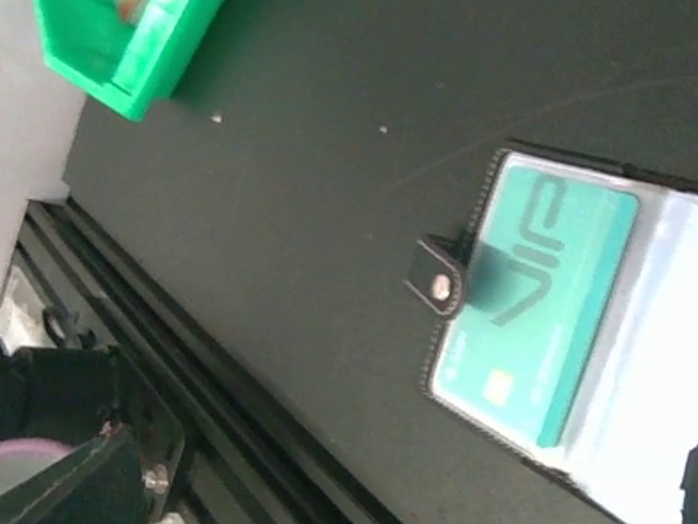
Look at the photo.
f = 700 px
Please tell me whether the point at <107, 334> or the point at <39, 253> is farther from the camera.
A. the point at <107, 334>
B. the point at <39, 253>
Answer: B. the point at <39, 253>
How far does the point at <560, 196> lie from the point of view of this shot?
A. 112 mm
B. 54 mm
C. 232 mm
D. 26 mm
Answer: C. 232 mm
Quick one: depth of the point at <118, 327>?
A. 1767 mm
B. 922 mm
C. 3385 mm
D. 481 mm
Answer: D. 481 mm
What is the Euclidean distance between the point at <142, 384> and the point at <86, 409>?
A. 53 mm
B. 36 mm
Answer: B. 36 mm
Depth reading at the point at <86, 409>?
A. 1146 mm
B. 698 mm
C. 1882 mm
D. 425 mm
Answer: D. 425 mm
